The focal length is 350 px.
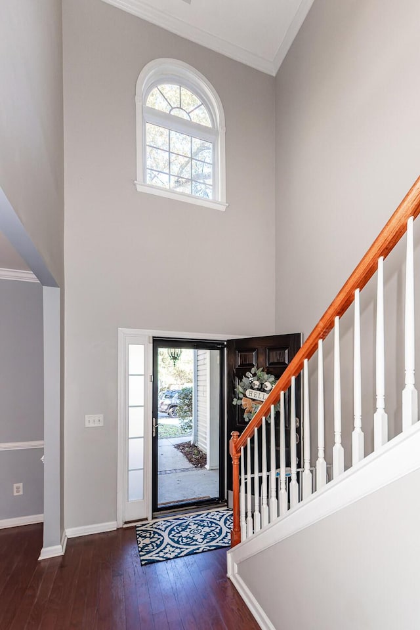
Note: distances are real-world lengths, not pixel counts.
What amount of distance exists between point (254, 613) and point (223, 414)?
6.76 feet

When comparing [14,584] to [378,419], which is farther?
[14,584]

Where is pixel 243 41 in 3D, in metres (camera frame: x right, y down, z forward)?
(0.41, -3.34, 4.28)

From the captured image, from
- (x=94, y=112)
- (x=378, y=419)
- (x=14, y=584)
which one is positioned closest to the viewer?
(x=378, y=419)

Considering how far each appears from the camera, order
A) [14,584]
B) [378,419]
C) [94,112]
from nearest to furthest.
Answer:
[378,419]
[14,584]
[94,112]

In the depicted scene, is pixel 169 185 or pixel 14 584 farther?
pixel 169 185

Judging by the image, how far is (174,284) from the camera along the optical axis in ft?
12.7

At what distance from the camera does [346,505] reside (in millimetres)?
1450

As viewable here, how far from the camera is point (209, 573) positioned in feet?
8.87

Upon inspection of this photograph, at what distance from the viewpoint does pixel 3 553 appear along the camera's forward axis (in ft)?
9.70

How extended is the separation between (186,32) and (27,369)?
4.21 m

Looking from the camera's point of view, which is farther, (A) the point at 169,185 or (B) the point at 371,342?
(A) the point at 169,185

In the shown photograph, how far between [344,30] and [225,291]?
2711 mm

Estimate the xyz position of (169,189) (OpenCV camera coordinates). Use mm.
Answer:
(-449, -1398, 3906)

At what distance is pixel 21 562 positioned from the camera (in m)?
2.84

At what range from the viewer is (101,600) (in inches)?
94.8

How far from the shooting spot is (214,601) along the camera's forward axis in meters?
2.38

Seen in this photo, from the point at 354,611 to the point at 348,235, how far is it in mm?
2607

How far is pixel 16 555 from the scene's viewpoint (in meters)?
2.94

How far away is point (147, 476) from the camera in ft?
11.8

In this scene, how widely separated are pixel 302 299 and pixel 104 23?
3.60 m

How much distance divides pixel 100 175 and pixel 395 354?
3176 mm

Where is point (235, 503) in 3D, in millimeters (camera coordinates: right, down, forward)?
(194, 1411, 2627)
